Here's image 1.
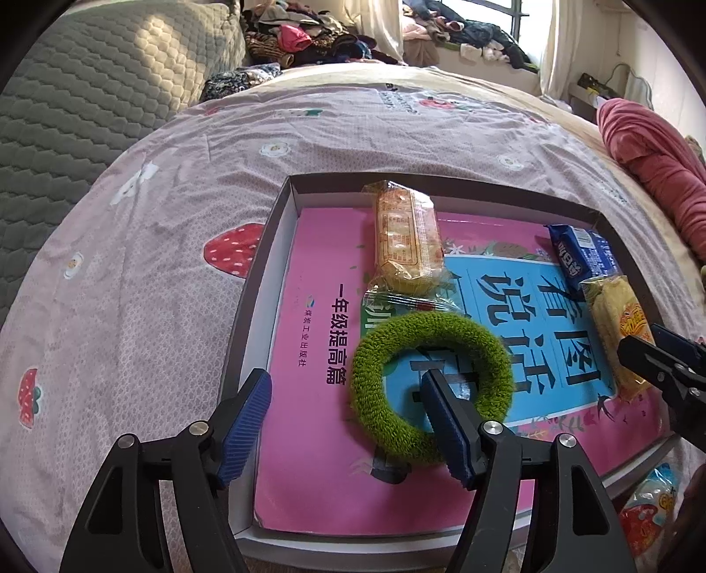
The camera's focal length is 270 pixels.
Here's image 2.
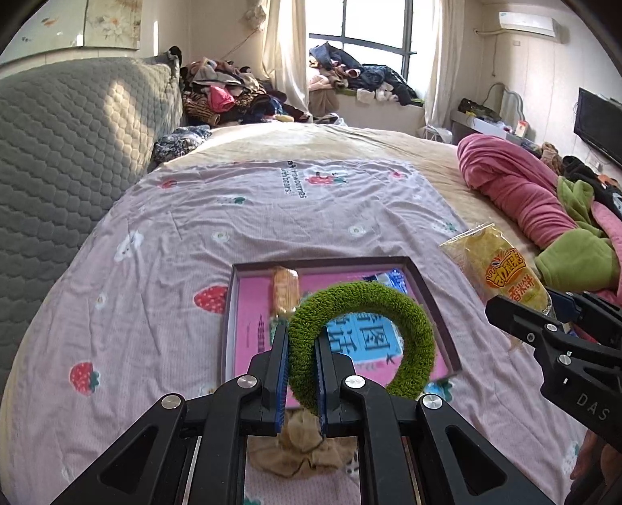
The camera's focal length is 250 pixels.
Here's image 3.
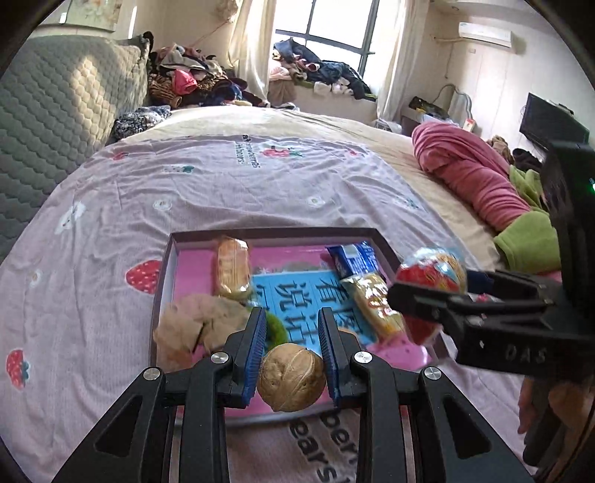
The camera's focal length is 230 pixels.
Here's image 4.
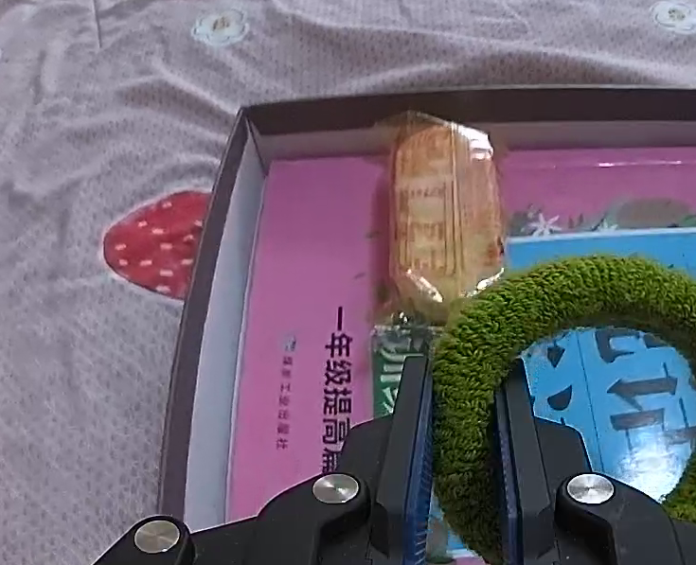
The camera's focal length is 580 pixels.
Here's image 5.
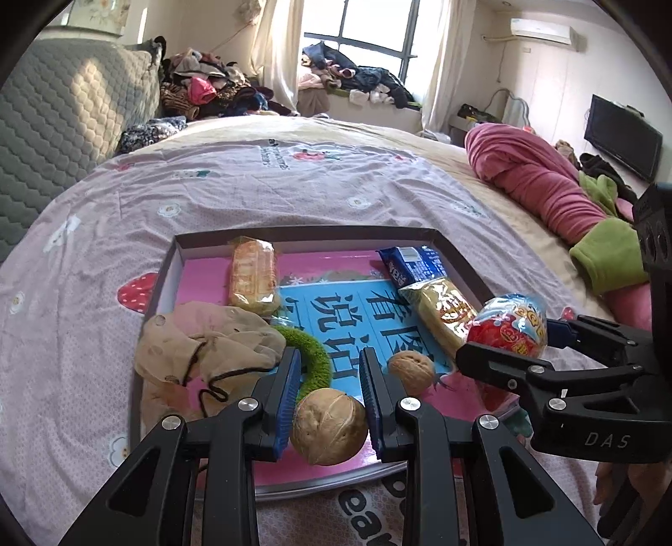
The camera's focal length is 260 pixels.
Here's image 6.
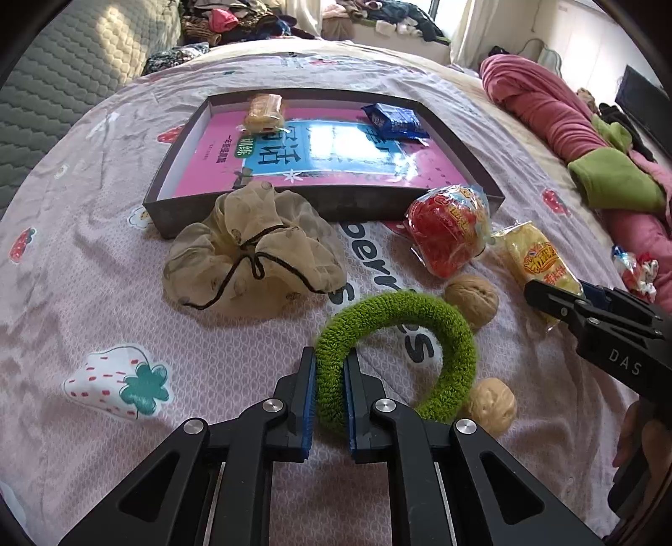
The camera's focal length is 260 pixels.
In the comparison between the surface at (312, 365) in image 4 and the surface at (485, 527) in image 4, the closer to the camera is the surface at (485, 527) in image 4.
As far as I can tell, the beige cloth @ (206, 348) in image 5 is 11.2 cm from the camera.
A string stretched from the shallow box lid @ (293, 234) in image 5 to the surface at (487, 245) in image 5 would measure 29.8 cm.
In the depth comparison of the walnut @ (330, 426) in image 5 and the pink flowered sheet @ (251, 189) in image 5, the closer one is the walnut.
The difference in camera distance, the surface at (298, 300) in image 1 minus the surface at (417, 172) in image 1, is -6.2 cm.
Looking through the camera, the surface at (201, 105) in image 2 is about 128.3 cm away.
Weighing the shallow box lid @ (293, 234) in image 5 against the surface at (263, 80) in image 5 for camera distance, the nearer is the shallow box lid @ (293, 234) in image 5.
